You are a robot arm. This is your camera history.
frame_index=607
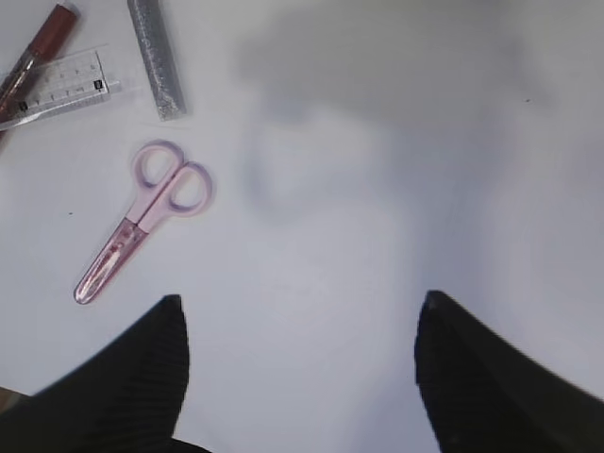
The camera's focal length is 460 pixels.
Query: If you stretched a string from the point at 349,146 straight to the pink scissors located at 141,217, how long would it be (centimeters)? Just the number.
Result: 14.1
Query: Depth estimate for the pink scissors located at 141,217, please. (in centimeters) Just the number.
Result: 29.9
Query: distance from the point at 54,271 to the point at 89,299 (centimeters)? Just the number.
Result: 3.1
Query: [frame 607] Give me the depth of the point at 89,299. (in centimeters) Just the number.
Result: 31.3
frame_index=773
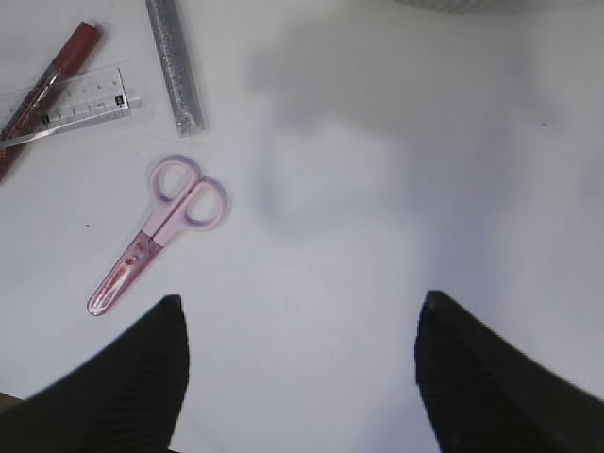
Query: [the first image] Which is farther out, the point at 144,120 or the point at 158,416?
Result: point at 144,120
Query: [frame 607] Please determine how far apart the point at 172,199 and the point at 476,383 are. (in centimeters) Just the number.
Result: 24.7
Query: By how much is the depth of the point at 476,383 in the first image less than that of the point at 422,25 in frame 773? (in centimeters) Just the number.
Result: 18.9
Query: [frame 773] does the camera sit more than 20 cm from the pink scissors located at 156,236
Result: yes
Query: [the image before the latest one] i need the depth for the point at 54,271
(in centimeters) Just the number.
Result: 31.4
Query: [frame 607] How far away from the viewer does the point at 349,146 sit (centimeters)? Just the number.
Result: 28.6
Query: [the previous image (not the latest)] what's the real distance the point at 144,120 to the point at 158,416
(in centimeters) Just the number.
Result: 23.1
